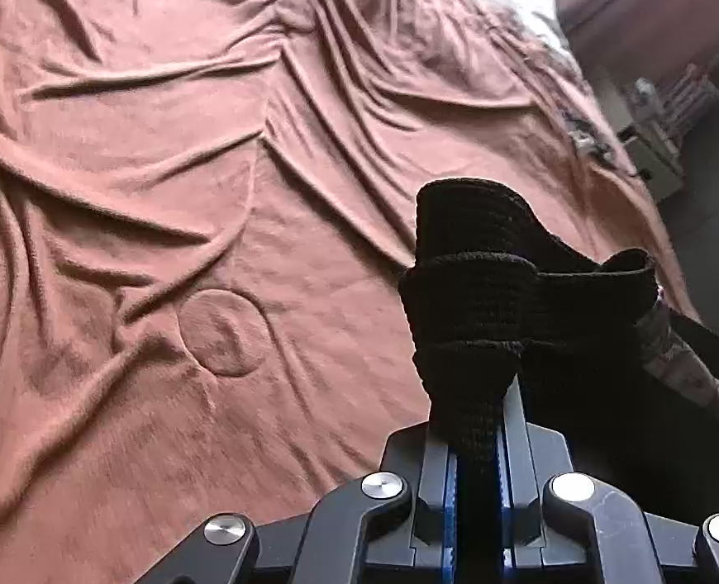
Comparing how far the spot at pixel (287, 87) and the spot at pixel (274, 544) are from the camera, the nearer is the spot at pixel (274, 544).
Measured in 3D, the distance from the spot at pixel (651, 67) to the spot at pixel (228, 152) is 69.5 inches.
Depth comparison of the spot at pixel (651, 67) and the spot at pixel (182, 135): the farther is the spot at pixel (651, 67).
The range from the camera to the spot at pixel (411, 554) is 2.8 inches.
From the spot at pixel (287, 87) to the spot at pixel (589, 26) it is 57.1 inches.
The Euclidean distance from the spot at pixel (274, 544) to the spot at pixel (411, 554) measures 0.9 inches.
